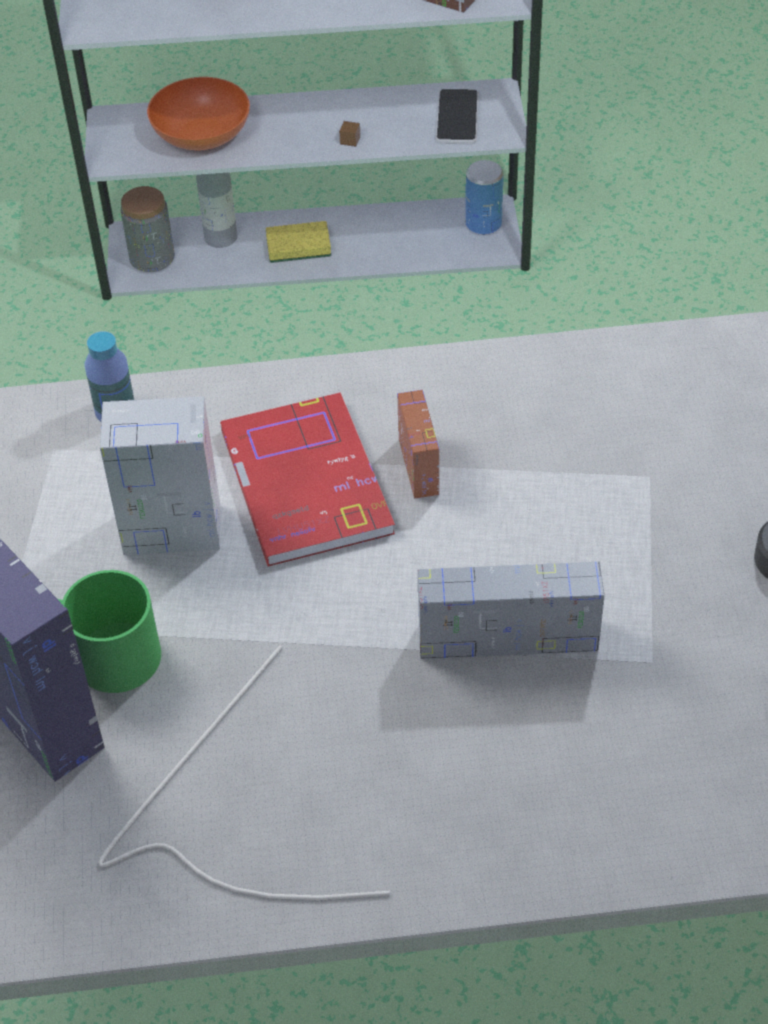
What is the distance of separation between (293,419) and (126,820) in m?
0.498

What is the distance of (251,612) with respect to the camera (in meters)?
1.751

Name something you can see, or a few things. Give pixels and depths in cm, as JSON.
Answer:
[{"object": "mug", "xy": [112, 616], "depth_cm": 173.3}]

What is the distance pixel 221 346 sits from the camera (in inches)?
119.09

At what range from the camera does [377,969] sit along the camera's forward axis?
89.60 inches

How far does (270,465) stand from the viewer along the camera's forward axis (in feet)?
6.083

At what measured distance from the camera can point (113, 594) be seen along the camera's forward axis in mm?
1707

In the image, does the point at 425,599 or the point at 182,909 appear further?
the point at 425,599

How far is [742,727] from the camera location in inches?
64.90

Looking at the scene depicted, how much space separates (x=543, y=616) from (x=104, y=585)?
16.51 inches

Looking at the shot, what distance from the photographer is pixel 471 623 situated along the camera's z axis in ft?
5.468

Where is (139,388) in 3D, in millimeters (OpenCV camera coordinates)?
(-270, -136, 1956)

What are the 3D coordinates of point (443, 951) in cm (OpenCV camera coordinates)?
(7.7, 56.8, 229.0)

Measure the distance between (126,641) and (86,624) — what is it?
0.096 meters

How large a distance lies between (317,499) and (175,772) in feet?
1.116

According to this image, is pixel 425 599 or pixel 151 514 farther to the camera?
pixel 151 514

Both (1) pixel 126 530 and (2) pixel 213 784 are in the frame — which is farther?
(1) pixel 126 530

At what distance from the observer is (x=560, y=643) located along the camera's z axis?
5.563 ft
